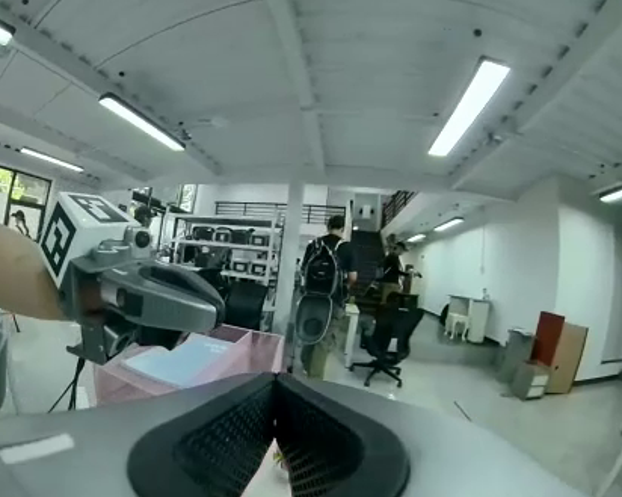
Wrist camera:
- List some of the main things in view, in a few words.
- Gripper, pink box, people, office chair, shelves, staircase, ceiling lights
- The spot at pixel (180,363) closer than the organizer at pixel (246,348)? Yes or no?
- Yes.
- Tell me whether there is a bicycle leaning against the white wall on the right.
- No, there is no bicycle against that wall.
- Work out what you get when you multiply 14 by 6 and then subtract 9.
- The result is 75.
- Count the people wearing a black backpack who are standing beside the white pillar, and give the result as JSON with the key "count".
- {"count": 1}
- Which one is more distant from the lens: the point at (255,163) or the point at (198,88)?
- The point at (255,163).
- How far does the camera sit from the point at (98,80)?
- 1.43 m.
